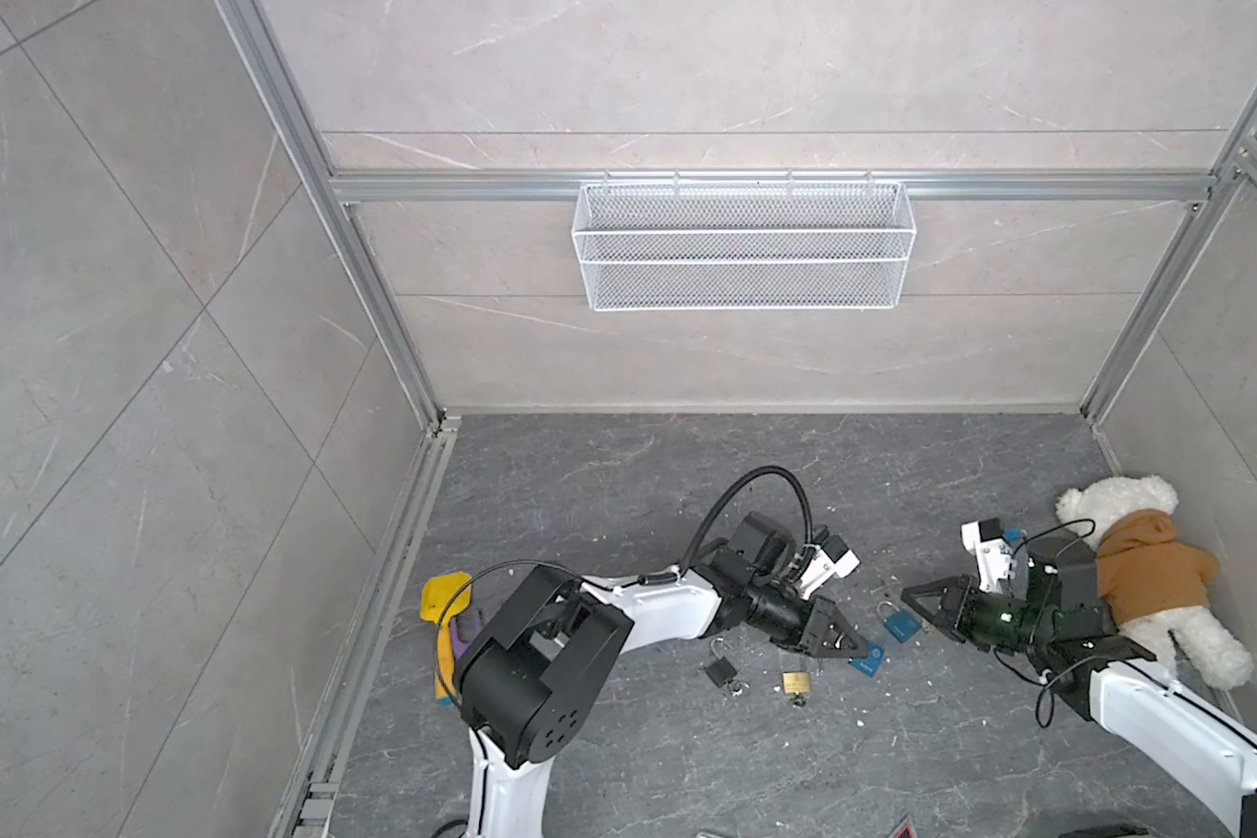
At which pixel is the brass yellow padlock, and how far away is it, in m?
(795, 682), 0.911 m
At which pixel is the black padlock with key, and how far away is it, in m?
(722, 673), 0.917 m
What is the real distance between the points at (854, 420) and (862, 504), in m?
0.19
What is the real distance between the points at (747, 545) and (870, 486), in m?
0.42
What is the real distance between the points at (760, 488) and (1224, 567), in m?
0.67
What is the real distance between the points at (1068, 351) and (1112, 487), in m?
0.28
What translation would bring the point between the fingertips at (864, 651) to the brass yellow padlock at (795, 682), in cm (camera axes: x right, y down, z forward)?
-7.8, 5.7, 6.3
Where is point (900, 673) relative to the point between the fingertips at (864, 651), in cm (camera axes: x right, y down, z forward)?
6.4, 5.0, 8.1
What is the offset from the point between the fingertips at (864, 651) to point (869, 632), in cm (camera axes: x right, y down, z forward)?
2.8, 0.3, 11.4
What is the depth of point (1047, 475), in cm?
115.0
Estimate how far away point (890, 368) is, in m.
1.21
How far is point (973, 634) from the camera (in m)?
0.77
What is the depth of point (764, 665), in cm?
93.4
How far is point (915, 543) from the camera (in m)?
1.07
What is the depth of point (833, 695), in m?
0.91
